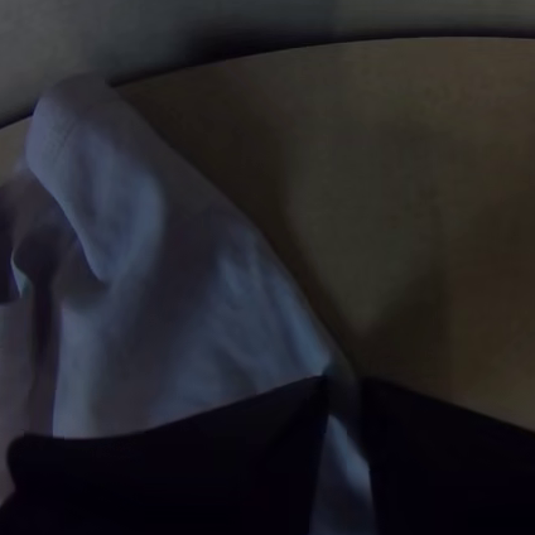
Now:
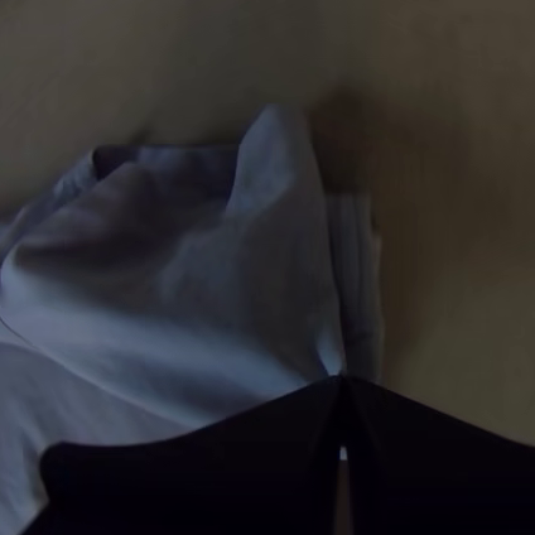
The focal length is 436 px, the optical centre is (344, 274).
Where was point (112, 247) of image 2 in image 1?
moved
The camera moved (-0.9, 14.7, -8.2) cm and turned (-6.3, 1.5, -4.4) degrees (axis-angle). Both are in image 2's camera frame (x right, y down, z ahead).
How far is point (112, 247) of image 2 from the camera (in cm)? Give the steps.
Same point in image 1: it moved, so can't triangulate
Depth ≈ 16.3 cm
